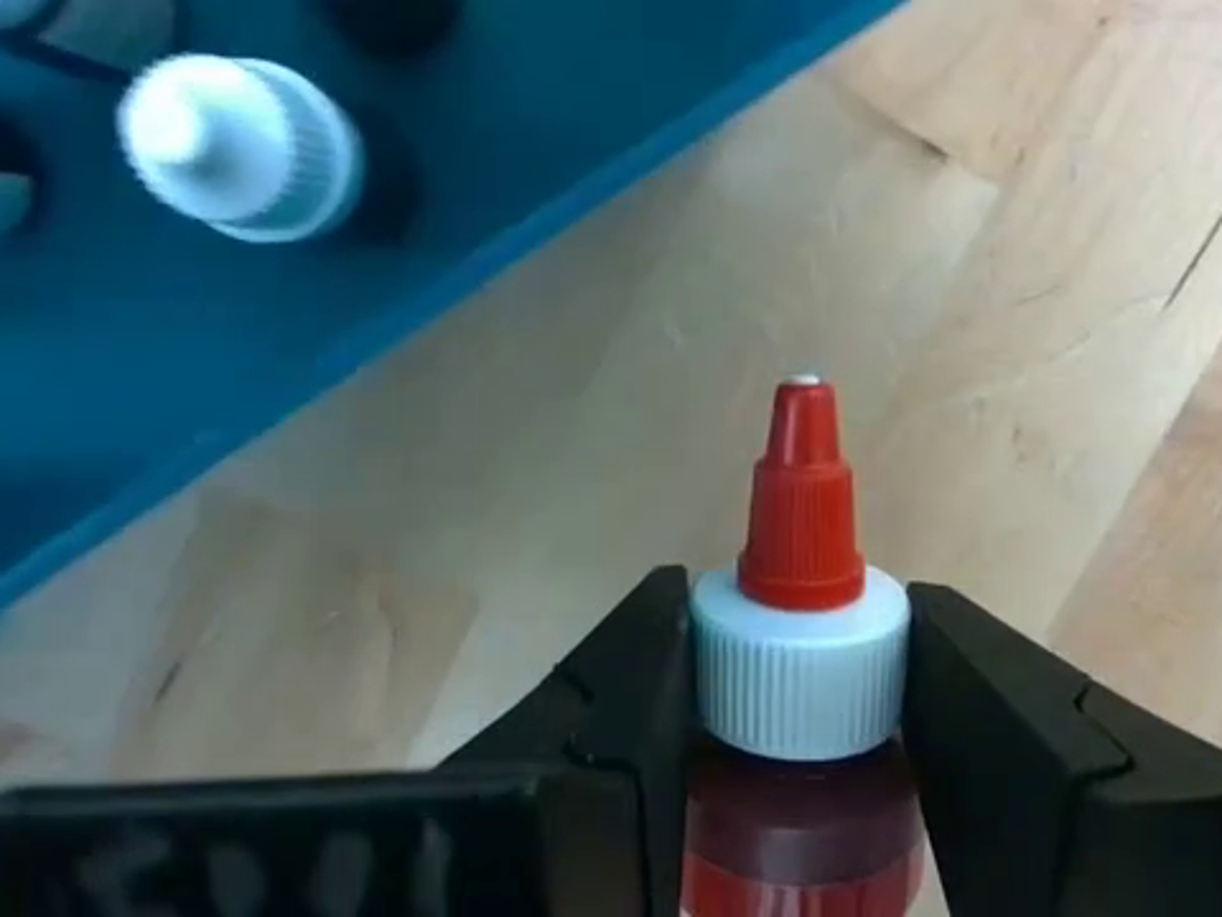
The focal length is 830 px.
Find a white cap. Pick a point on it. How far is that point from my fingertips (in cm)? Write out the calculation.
Where the fingertips would meet: pixel (806, 610), depth ~ 11.0 cm
White cap: pixel (245, 154), depth ~ 7.6 cm
Ahead = object depth - fingertip depth = 7.6 - 11.0 = -3.4 cm
Right of the fingertips ~ -5.5 cm
Down from the fingertips ~ -4.8 cm
Total distance = sqrt(ahead**2 + right**2 + down**2) = sqrt((-3.4)**2 + (-5.5)**2 + (-4.8)**2) = 8.1 cm
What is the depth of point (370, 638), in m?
0.132
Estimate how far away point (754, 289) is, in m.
0.126
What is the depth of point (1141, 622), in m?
0.149
